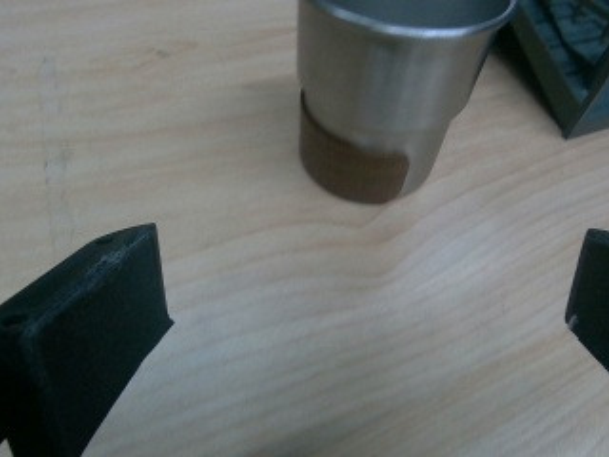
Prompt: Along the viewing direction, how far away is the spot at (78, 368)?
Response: 6.3 cm

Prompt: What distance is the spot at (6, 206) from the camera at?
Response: 18.3 cm

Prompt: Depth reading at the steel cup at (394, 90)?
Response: 13.6 cm

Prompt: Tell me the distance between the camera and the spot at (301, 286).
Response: 16.5 cm

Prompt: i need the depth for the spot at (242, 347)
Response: 15.1 cm

